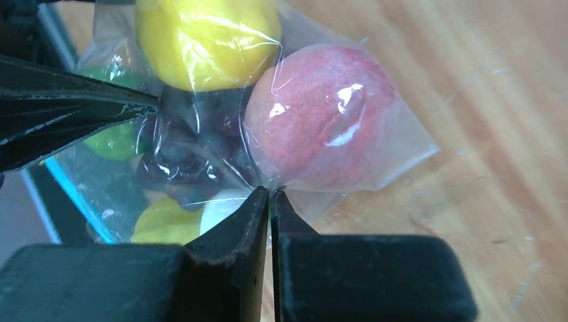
range to the point at (455, 49): 19.3cm
range to the point at (157, 58): 14.9cm
range to the point at (160, 106): 16.6cm
range to the point at (232, 125): 15.7cm
range to the point at (39, 101): 11.9cm
